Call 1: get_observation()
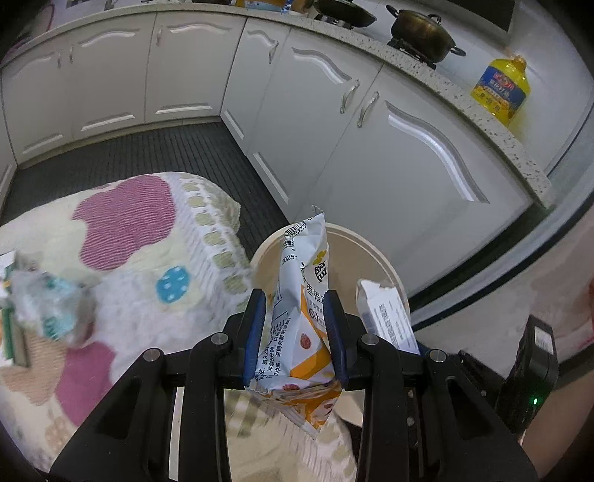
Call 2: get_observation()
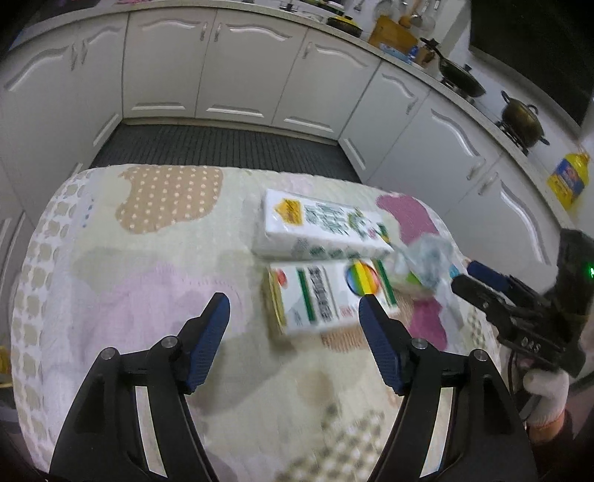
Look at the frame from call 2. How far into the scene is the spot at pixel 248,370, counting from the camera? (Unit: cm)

13.7

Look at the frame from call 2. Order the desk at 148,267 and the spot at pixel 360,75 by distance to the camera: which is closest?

desk at 148,267

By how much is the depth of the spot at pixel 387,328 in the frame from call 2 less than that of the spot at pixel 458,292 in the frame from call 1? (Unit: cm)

26.9

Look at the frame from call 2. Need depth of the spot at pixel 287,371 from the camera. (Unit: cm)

14.4

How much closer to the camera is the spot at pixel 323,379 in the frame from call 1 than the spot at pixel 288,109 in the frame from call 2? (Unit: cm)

108.6

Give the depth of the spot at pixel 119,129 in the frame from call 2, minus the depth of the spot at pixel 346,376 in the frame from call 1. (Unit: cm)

83.1

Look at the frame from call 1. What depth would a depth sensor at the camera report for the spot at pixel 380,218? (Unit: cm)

54.8

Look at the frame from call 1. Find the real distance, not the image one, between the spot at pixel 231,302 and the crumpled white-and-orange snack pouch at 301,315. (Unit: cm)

10.4

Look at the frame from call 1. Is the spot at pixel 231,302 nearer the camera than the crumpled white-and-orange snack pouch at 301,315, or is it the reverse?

crumpled white-and-orange snack pouch at 301,315

